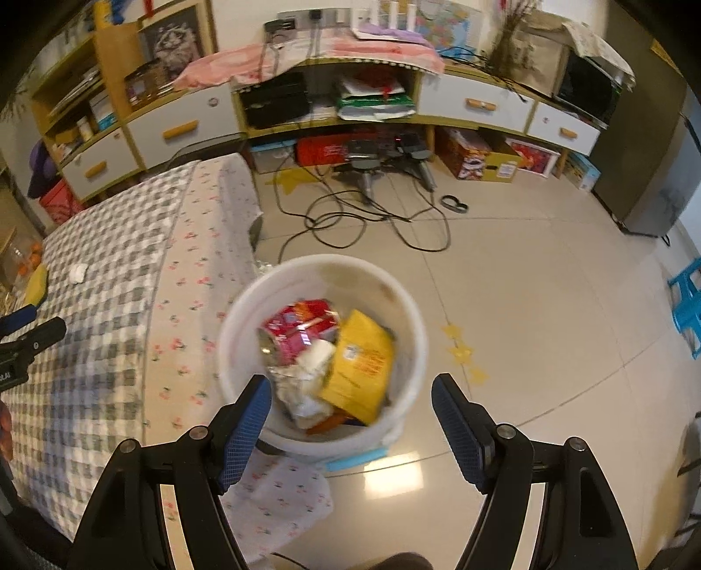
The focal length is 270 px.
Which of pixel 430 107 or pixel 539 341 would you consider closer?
pixel 539 341

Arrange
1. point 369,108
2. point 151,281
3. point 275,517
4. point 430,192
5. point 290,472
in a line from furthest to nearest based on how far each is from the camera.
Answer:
point 430,192, point 369,108, point 290,472, point 151,281, point 275,517

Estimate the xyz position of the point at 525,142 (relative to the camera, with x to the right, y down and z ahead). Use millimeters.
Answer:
(724, -691, 791)

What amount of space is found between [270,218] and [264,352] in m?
0.554

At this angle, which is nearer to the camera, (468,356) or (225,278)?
(225,278)

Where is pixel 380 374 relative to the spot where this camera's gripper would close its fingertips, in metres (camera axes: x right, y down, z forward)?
(0.027, 0.029, 0.133)

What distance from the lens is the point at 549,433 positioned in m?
0.431

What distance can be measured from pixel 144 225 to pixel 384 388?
0.389 metres

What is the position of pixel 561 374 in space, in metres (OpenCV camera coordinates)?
(0.506, 0.158, 0.494)

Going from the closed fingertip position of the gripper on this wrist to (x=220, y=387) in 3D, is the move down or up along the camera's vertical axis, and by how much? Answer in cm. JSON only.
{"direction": "down", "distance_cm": 3.2}

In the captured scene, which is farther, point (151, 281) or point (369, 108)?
point (369, 108)

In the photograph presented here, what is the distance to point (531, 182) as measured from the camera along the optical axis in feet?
2.891

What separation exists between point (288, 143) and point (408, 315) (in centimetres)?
79.6

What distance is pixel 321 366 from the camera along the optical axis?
0.249 meters

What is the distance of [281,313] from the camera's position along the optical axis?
280mm

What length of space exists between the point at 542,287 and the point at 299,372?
690mm

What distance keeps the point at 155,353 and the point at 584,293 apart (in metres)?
0.997

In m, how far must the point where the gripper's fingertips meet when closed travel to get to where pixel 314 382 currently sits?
0.130

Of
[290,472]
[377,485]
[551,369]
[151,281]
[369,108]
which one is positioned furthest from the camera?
[369,108]

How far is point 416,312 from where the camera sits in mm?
226

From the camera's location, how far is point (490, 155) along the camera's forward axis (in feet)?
2.438

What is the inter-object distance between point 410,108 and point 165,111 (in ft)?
2.393

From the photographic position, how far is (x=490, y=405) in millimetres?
474

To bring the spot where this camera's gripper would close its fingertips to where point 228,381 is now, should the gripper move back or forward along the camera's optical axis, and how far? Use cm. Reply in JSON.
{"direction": "forward", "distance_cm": 8.1}

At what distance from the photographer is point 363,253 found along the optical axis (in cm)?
65.5

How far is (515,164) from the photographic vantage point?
0.778 m

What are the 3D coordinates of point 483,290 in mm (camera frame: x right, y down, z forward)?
(321, -45, 606)
